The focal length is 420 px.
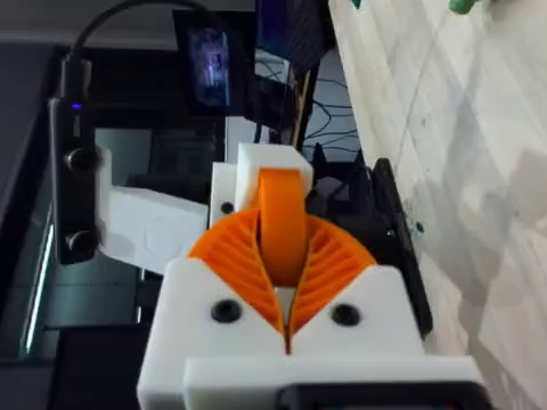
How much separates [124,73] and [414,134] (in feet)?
11.37

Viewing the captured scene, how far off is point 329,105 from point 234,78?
2.186ft

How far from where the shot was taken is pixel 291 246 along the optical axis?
0.561 ft

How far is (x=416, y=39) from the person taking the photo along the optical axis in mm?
406

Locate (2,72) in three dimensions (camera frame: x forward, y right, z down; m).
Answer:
(2.921, -1.890, -0.929)

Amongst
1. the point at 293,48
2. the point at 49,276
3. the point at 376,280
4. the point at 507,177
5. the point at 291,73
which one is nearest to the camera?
the point at 376,280

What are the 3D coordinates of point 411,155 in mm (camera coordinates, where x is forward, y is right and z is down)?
(416, 139, -50)

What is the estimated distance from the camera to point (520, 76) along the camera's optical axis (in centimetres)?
25.7

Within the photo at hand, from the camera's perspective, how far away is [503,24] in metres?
0.27

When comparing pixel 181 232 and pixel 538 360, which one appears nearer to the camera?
pixel 538 360

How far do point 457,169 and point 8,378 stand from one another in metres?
2.40

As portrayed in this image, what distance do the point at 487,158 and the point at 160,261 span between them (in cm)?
24.5

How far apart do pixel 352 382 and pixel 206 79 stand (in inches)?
90.83

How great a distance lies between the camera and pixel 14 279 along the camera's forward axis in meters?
2.53

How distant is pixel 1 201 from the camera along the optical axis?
2470 mm

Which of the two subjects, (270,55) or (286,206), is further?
(270,55)

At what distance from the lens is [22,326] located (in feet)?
9.46

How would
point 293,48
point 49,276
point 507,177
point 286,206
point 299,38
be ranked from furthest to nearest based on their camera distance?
point 49,276
point 293,48
point 299,38
point 507,177
point 286,206

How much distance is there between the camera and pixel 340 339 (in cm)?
12.8

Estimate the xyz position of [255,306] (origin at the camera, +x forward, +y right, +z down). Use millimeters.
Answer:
(148, -6, 36)

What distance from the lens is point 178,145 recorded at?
12.511 feet

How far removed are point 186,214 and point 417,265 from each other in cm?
23.5
